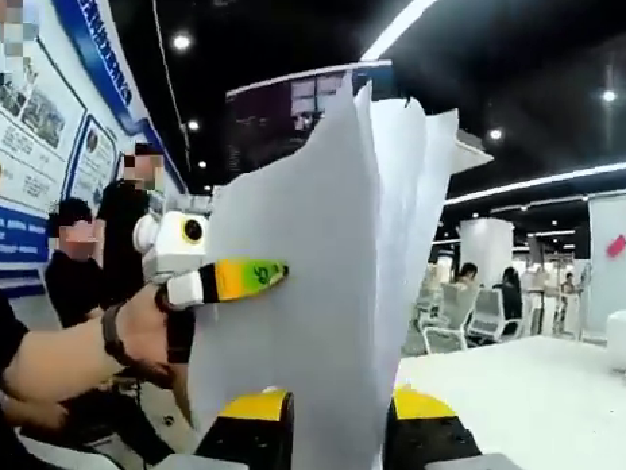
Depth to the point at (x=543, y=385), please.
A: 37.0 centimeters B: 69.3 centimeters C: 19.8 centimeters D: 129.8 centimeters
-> A
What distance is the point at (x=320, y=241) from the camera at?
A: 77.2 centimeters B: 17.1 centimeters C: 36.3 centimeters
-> B
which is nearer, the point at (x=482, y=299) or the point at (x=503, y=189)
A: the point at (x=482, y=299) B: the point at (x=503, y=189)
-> A
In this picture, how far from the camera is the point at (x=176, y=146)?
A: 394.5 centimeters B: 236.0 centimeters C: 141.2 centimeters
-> A
